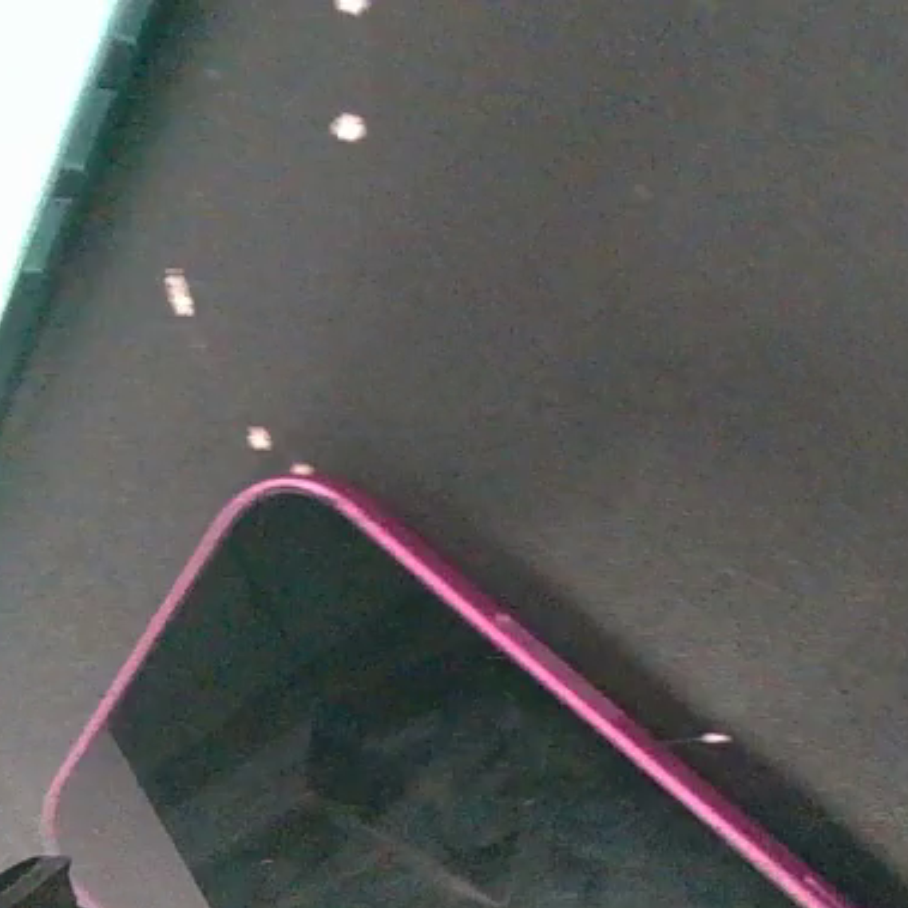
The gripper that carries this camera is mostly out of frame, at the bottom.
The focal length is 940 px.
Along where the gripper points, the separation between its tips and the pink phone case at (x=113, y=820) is 2.9 cm.
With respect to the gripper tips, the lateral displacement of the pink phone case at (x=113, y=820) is 5.8 cm to the left.
